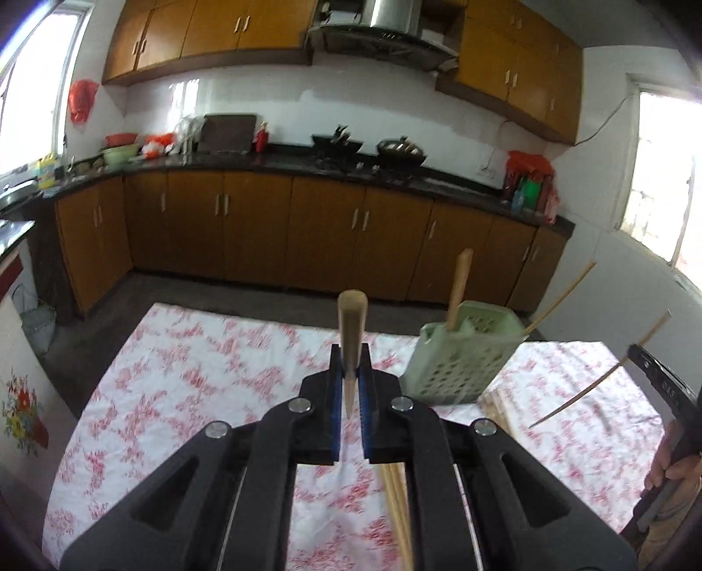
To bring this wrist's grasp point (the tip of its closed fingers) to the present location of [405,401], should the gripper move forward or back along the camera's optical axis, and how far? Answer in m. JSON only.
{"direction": "back", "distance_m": 0.058}

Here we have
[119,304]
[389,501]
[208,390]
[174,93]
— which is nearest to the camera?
[389,501]

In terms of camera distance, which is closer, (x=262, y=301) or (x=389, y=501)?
(x=389, y=501)

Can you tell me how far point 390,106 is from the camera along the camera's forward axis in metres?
1.515

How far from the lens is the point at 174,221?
50.65 inches

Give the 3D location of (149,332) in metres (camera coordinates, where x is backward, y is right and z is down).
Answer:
(-0.348, -0.326, 0.074)

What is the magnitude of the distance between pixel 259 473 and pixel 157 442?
0.957 ft

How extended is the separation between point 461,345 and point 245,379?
275mm

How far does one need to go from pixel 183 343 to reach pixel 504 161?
7.428 ft

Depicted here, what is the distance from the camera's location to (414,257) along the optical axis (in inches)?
58.89

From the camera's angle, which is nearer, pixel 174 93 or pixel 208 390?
pixel 208 390

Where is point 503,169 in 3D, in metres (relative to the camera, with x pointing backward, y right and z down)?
(-1.732, 1.214, -0.922)

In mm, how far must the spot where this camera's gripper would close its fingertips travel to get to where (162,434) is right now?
270

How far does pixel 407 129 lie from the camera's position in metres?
1.602

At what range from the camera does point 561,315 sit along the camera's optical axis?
1.490 meters

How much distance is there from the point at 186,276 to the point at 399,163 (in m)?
1.501

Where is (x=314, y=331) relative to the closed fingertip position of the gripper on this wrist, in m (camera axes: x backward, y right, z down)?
(-0.310, -0.058, 0.039)

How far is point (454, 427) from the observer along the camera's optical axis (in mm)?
65

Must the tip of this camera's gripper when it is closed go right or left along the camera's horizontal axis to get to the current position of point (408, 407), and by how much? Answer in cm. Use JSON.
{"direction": "right", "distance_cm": 1.7}

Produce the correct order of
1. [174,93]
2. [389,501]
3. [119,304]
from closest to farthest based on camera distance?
[389,501] → [119,304] → [174,93]

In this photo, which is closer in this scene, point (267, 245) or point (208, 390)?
point (208, 390)

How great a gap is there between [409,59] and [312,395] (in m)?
1.906

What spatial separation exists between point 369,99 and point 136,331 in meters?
1.822

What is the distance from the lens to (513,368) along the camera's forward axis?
1.423ft

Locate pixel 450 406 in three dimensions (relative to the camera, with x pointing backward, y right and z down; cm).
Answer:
(-34.5, 14.6, 17.4)

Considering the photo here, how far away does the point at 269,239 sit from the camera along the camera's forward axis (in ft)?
4.571

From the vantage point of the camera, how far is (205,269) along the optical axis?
1461mm
